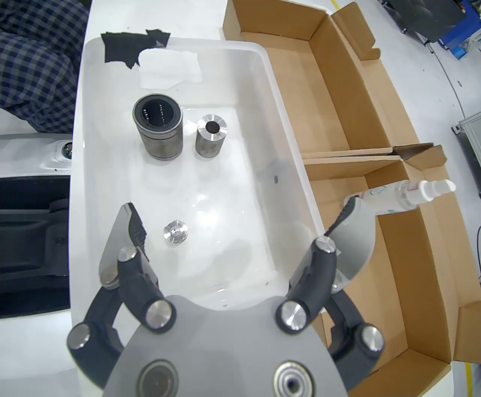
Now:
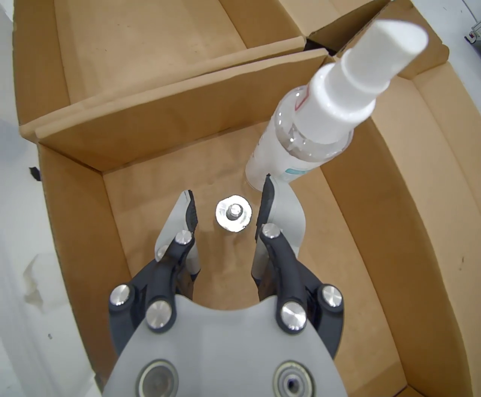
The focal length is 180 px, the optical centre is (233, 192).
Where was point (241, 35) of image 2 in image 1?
[341, 123]
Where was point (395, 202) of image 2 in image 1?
[418, 235]
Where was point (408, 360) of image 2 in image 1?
[411, 330]
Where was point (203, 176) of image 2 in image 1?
[321, 201]
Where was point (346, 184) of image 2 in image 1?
[391, 223]
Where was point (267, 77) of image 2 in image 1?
[374, 162]
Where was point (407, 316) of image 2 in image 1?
[414, 299]
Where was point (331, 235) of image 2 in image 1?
[378, 250]
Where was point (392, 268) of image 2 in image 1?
[410, 271]
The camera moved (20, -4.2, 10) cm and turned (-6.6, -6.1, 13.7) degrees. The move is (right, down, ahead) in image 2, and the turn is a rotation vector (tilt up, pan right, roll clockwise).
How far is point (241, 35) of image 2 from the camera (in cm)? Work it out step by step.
Same point in image 1: (341, 123)
Lens distortion: too large to triangulate
Depth by eye ≈ 20.4 cm
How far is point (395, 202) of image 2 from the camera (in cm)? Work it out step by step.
Same point in image 1: (418, 235)
Lens distortion: too large to triangulate
Depth by eye ≈ 12.6 cm
